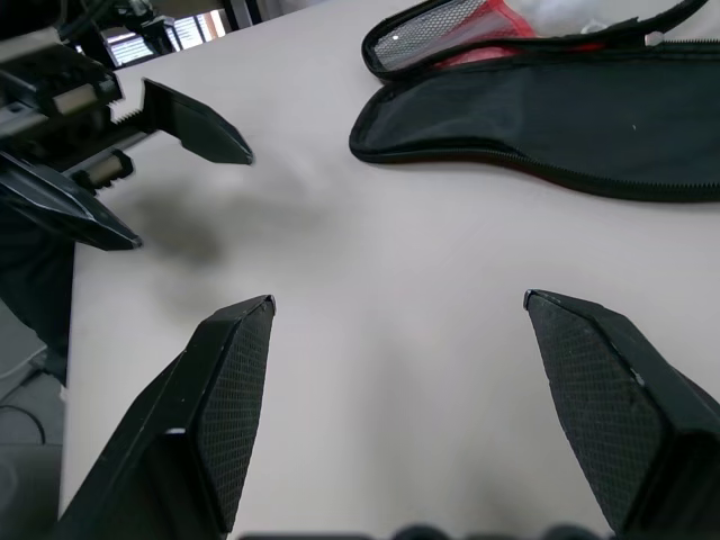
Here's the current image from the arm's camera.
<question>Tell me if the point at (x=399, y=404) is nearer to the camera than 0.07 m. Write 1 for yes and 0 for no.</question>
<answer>0</answer>
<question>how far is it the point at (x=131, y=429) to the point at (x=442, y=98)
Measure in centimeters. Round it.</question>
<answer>30 cm</answer>
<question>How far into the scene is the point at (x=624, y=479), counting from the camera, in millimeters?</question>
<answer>67 mm</answer>
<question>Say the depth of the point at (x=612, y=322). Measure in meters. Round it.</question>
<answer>0.08 m</answer>
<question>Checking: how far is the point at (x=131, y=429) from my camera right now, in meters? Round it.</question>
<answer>0.06 m</answer>
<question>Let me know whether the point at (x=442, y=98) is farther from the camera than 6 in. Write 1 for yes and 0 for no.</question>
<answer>1</answer>
